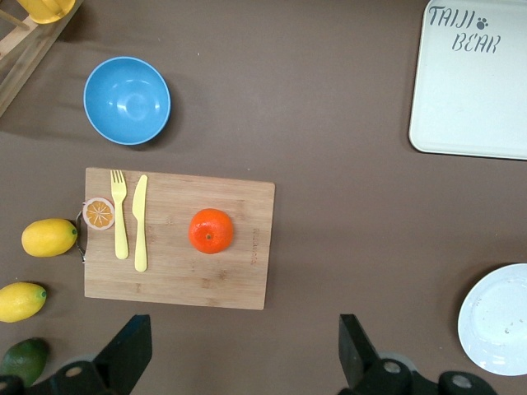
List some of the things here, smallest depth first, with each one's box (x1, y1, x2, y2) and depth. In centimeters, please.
wooden rack: [0, 0, 83, 117], 50.3 cm
orange tomato: [189, 208, 234, 254], 51.2 cm
yellow lemon: [21, 218, 77, 257], 52.3 cm
yellow lemon: [0, 282, 47, 323], 53.5 cm
blue bowl: [84, 57, 170, 145], 54.1 cm
yellow fork: [110, 170, 128, 259], 55.1 cm
green avocado: [0, 338, 49, 388], 55.4 cm
yellow knife: [133, 174, 147, 272], 55.7 cm
citrus slice: [82, 198, 114, 230], 55.7 cm
white rectangular tray: [409, 0, 527, 160], 56.5 cm
wooden cutting board: [85, 168, 275, 309], 58.0 cm
white round plate: [458, 263, 527, 376], 61.5 cm

